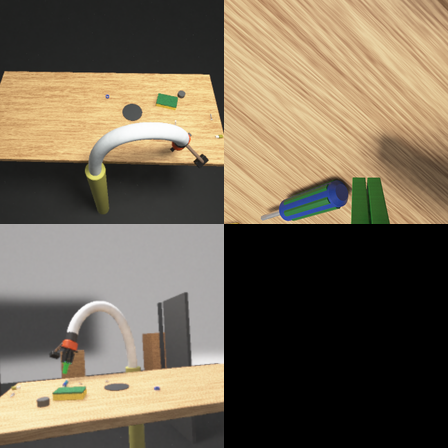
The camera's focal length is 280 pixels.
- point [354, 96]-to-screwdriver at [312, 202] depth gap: 4 cm
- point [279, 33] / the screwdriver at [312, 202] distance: 11 cm
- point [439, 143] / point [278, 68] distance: 9 cm
